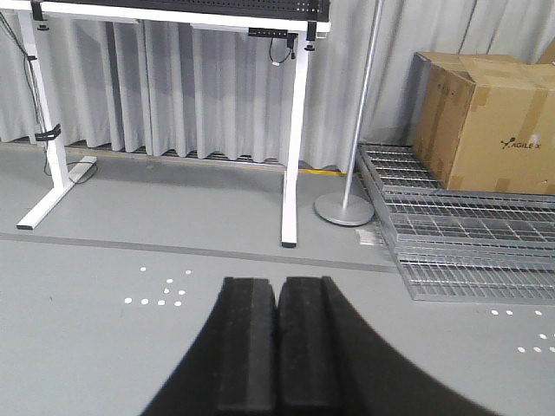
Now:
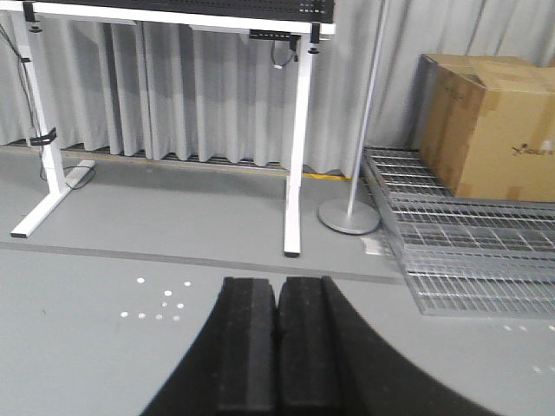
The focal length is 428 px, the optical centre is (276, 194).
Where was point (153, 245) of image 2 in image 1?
[154, 236]
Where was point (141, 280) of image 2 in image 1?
[144, 269]
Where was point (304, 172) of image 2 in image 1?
[301, 167]
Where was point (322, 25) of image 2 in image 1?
[318, 23]
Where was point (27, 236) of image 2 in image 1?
[33, 228]
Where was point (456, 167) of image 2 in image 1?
[447, 161]
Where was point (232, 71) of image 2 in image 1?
[231, 69]
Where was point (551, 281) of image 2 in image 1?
[537, 268]
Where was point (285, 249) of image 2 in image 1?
[282, 239]
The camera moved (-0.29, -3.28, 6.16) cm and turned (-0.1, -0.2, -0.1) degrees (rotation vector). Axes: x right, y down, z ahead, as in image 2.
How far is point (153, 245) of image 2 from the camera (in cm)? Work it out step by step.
In image 1: (154, 236)
Lens distortion: small
Corrected for the turn = (154, 236) rotated by (0.1, 0.2, 0.1) degrees = (156, 235)
Parallax in y = 235 − 245 = -10 px
Pixels from centre = 235 − 194 = 41 px
Depth = (focal length × move down − pixels from centre × move ahead) ÷ parallax = (428 × (-3.28) − 41 × 6.16) ÷ (-10) = (-1403.84 − 252.56) ÷ (-10) = -1656.4 ÷ (-10) = 165.6 cm
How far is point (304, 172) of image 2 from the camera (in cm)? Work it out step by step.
In image 1: (301, 167)
Lens distortion: small
Corrected for the turn = (301, 167) rotated by (0.1, 0.2, 0.1) degrees = (303, 166)
Parallax in y = 166 − 172 = -6 px, too small to triangulate
Depth by eye ≈ 234.5 cm
